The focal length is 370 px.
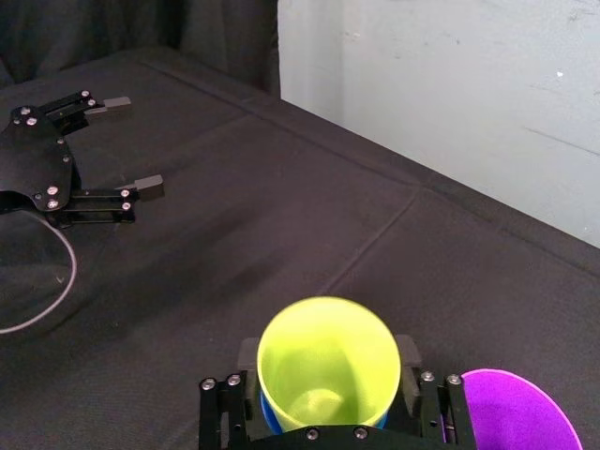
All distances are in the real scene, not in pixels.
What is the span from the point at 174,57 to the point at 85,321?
51.6 centimetres

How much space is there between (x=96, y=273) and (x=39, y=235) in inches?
3.29

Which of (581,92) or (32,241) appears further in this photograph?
(581,92)

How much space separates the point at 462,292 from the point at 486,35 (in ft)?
1.448

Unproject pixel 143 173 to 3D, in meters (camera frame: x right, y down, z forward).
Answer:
(-0.185, -0.066, 0.426)

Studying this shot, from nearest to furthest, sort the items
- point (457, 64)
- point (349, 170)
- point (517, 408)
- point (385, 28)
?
point (517, 408)
point (349, 170)
point (457, 64)
point (385, 28)

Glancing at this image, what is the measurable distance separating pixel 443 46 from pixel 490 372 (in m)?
0.577

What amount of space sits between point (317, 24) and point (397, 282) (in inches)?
25.24

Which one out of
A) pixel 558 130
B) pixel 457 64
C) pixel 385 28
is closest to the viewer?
pixel 558 130

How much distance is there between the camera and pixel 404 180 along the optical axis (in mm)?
421

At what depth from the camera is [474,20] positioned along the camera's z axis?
55.2 cm

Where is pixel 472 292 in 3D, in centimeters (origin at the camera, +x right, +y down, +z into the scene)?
(14.6, 5.3, 32.0)

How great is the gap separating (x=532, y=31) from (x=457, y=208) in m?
0.323

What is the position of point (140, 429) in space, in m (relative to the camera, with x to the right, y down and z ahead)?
(-0.109, 0.133, 0.244)

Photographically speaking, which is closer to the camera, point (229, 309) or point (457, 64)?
point (229, 309)

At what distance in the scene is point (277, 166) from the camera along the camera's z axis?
0.437 metres

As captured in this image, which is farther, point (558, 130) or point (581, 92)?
point (558, 130)

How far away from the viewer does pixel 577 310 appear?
0.307 m

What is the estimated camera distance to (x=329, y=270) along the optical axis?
0.335 metres

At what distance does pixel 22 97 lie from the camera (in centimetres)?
54.3

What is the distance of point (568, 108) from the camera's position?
20.83 inches

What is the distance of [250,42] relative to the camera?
0.697m

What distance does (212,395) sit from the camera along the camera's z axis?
0.475 ft
